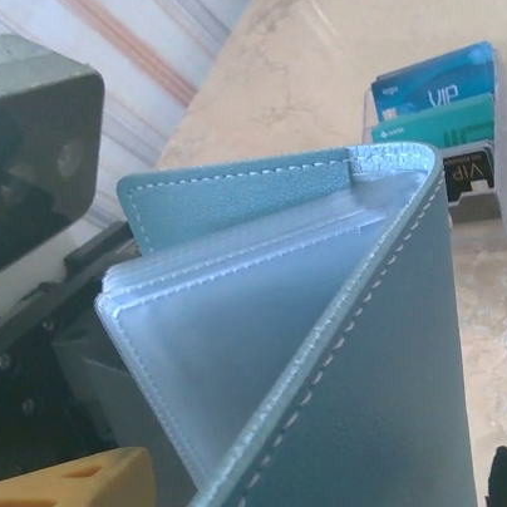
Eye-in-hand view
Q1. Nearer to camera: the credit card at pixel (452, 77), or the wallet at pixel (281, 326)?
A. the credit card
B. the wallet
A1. B.

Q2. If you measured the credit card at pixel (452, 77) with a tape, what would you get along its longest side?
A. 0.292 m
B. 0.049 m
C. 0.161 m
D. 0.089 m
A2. D.

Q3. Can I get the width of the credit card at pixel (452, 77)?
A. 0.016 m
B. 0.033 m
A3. B.

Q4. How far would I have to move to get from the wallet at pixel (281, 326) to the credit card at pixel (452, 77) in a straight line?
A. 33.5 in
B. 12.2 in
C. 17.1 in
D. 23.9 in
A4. B.

